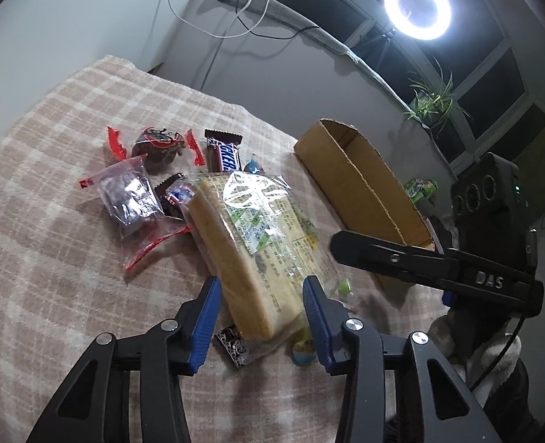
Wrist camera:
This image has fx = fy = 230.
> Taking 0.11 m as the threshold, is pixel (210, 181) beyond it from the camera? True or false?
true
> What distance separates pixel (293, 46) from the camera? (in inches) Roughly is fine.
approximately 20 in
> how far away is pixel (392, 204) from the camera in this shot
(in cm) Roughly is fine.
approximately 39 cm
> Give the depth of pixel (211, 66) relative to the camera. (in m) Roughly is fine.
approximately 0.56 m
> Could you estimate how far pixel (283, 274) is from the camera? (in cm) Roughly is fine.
approximately 14 cm
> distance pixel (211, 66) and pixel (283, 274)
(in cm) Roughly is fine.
approximately 69 cm
